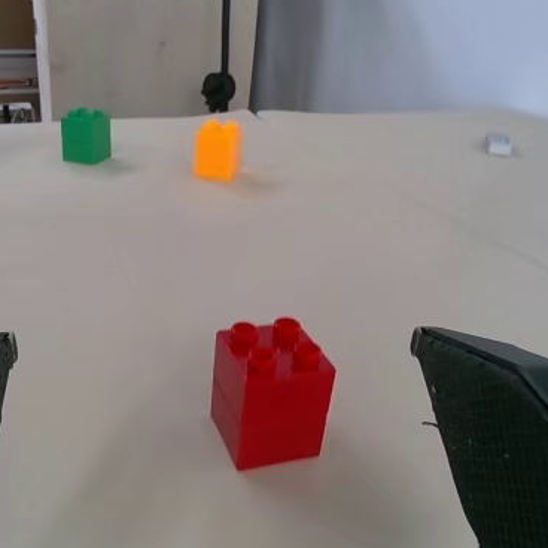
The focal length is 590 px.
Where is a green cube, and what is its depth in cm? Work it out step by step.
Pixel: (85, 128)
Edges: (84, 109), (87, 162)
Size in pixels = sqrt((87 - 84)^2 + (162 - 109)^2) = 53 px
Real size ≈ 4.4 cm
Depth = focal length * real size / size in pixels = 590 * 4.4 / 53 = 49.0 cm
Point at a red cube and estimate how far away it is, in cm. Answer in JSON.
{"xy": [274, 378], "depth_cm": 18.2}
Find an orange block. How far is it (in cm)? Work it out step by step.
Pixel: (218, 139)
Edges: (216, 178), (220, 122)
Size in pixels = sqrt((220 - 216)^2 + (178 - 122)^2) = 56 px
Real size ≈ 4.6 cm
Depth = focal length * real size / size in pixels = 590 * 4.6 / 56 = 48.5 cm
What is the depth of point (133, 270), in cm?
33.3
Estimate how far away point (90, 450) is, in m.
0.21
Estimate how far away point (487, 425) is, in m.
0.08
